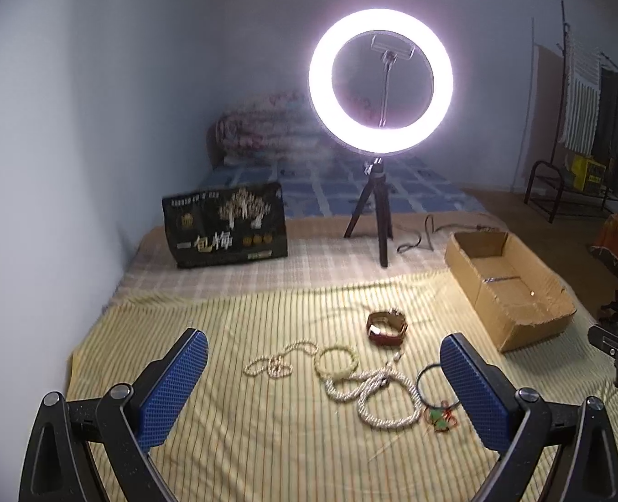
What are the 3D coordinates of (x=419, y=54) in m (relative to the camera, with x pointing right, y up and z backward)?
(0.186, 0.340, -0.368)

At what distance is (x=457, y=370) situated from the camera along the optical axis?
8.8cm

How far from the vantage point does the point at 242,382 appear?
326mm

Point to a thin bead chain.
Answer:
(281,360)

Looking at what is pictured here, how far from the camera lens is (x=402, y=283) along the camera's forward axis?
0.47m

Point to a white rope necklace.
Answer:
[383, 399]

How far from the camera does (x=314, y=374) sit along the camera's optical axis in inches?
13.32

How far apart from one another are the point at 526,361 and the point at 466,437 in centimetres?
16.9

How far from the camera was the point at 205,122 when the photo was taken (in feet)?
3.52

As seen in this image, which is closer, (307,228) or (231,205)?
(231,205)

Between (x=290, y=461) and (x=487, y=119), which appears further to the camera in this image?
(x=487, y=119)

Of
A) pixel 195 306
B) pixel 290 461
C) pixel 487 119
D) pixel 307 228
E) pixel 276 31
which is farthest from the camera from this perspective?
pixel 487 119

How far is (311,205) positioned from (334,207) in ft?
0.21

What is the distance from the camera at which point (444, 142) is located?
168.4 centimetres

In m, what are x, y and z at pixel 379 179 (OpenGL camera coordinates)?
(0.132, 0.134, -0.507)

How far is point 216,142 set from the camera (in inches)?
47.08

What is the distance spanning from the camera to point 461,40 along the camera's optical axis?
1263 mm

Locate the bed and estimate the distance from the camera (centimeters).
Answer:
[274, 444], 25.6 centimeters

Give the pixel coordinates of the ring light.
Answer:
(381,82)

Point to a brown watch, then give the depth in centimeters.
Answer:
(386, 328), 40.1 centimeters

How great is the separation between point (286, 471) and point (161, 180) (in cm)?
76.3

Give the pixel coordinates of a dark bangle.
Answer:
(433, 385)

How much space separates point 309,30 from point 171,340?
1.54 metres
